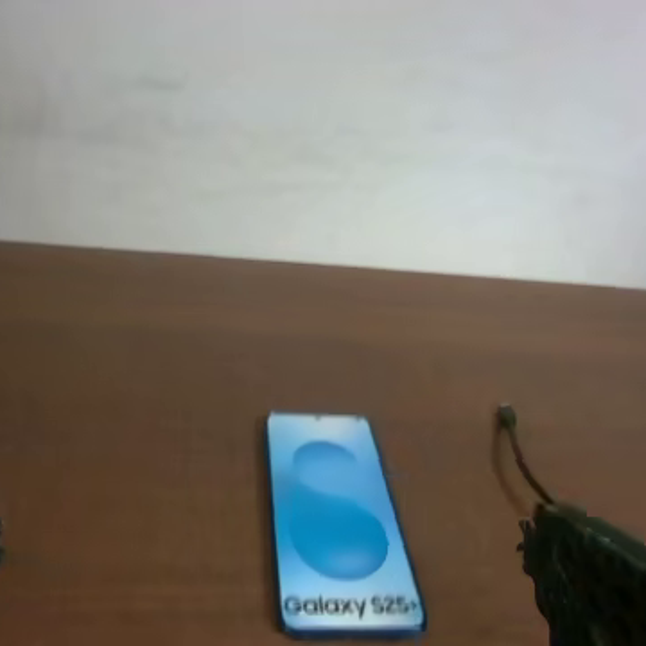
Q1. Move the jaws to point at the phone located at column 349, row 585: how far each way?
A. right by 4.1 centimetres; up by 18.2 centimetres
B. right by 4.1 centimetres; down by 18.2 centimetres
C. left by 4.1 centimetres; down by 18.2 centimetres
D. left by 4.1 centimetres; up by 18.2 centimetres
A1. B. right by 4.1 centimetres; down by 18.2 centimetres

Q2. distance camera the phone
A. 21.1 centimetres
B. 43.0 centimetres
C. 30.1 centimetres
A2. C. 30.1 centimetres

